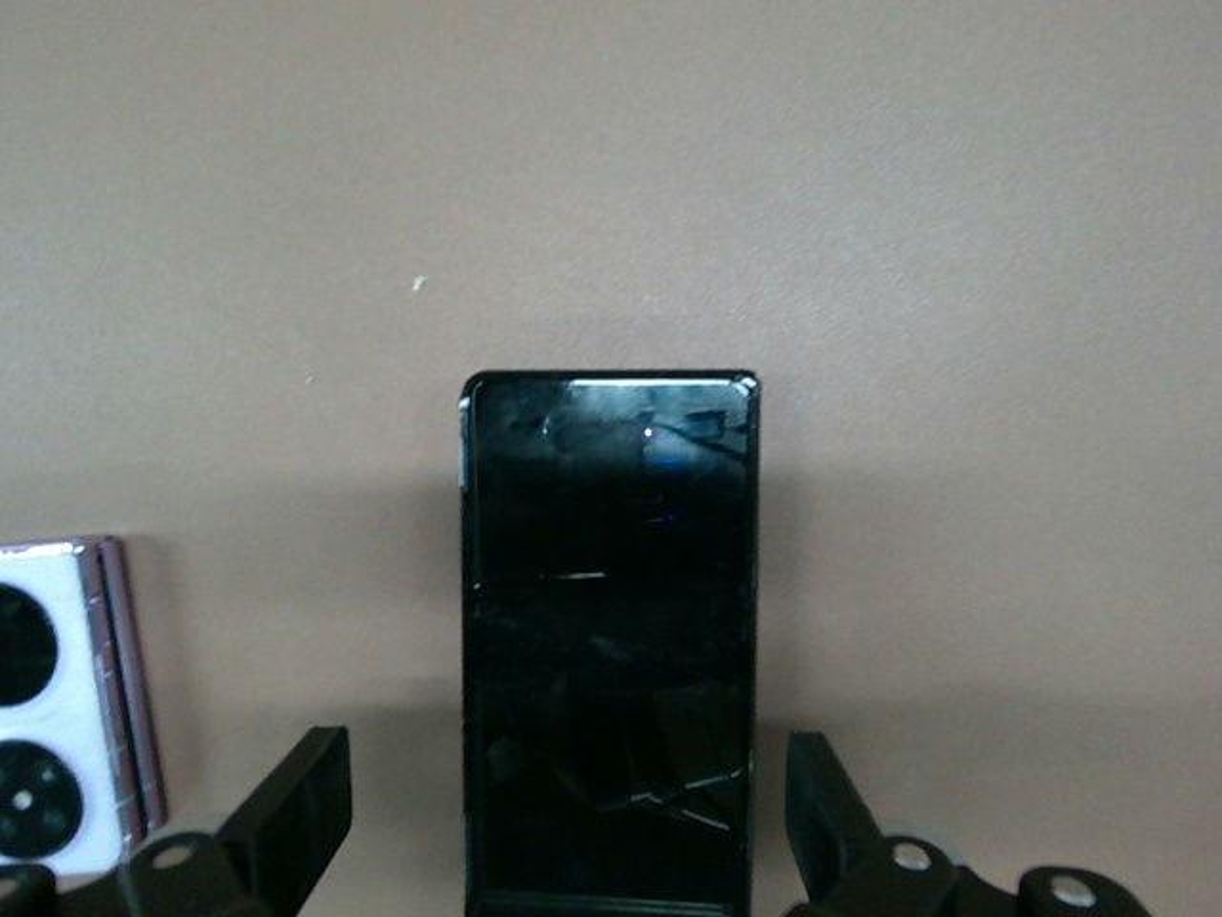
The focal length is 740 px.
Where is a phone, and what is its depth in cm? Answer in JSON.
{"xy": [608, 482], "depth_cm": 17.1}
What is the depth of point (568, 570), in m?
0.173
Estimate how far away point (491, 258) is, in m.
0.180
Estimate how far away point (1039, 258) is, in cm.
17.1
